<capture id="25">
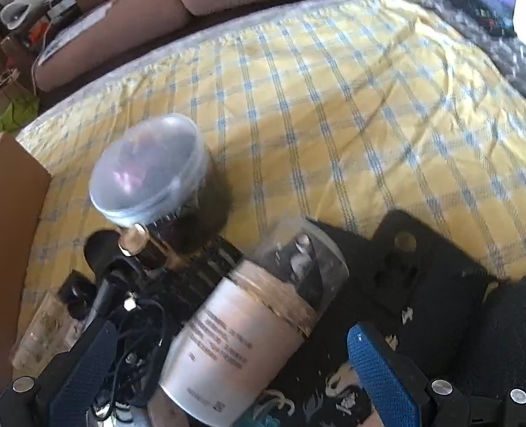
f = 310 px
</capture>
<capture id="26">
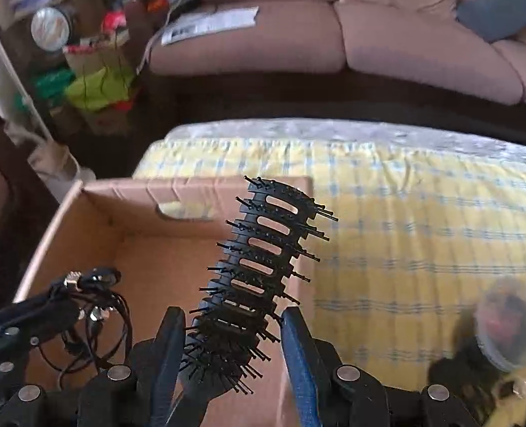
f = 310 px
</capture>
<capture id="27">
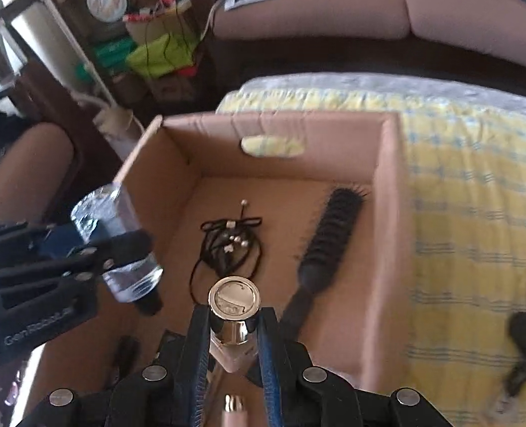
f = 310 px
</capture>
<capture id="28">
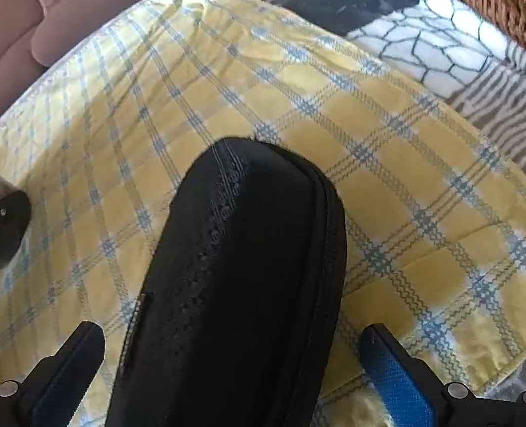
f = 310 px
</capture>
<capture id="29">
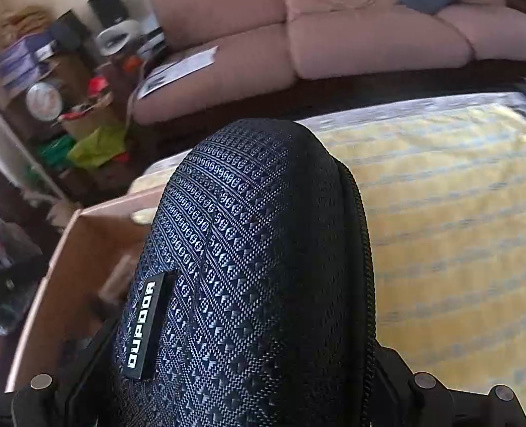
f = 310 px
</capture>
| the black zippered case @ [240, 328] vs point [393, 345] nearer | black zippered case @ [240, 328] |
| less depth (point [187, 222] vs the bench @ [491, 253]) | point [187, 222] |
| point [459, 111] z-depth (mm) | 434 |
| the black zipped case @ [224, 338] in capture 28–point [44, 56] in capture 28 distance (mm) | 1017 |
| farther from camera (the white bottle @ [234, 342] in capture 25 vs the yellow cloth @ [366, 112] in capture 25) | yellow cloth |
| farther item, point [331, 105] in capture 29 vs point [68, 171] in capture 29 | point [68, 171] in capture 29 |
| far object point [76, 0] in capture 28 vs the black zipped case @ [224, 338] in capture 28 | point [76, 0] in capture 28 |
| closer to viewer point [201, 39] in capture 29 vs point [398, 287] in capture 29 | point [398, 287] in capture 29 |
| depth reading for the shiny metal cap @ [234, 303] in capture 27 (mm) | 109 |
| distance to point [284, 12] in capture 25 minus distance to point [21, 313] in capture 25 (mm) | 156 |
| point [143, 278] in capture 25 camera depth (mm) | 175 |
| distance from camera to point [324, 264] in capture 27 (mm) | 247 |
